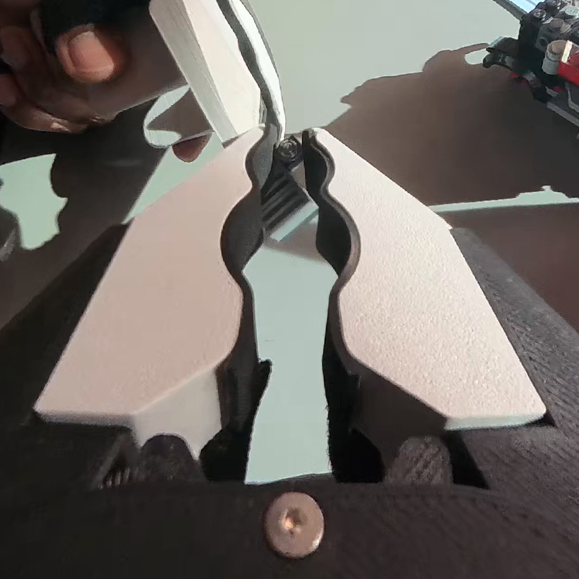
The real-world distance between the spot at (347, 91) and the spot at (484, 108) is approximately 61 mm.
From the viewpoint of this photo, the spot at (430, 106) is 205 mm away.
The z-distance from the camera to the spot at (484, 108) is 198 mm.
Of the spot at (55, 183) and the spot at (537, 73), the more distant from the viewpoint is the spot at (55, 183).
